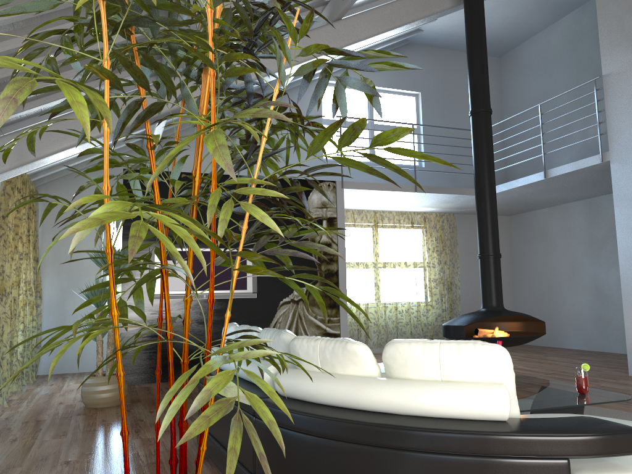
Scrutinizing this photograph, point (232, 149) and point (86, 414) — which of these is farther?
point (86, 414)

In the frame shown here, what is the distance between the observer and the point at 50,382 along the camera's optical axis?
22.3 feet

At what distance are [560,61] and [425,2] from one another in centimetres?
428

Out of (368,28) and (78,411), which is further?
(368,28)

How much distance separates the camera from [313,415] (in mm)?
2100

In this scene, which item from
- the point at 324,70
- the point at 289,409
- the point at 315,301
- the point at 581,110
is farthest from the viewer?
the point at 581,110

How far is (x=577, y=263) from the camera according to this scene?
365 inches

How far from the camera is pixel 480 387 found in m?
1.87

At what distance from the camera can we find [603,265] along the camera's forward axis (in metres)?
8.80

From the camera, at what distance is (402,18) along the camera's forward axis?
6520 mm

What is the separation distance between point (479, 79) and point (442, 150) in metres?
4.37

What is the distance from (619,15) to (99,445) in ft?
22.8

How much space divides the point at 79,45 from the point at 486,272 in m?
5.13

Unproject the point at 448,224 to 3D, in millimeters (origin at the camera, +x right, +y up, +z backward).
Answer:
(4007, 383, -16565)

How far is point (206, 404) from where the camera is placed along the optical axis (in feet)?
4.25

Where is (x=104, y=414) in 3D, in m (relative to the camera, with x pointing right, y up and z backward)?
(-1.84, -1.54, -4.76)

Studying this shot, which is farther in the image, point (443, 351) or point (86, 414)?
point (86, 414)

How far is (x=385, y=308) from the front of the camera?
14.2 meters

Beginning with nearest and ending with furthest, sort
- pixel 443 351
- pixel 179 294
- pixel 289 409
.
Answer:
pixel 443 351
pixel 289 409
pixel 179 294

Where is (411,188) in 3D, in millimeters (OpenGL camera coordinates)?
(1430, 722, -8156)

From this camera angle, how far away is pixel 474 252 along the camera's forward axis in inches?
412

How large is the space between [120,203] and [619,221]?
6.58m

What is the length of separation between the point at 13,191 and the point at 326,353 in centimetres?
1549
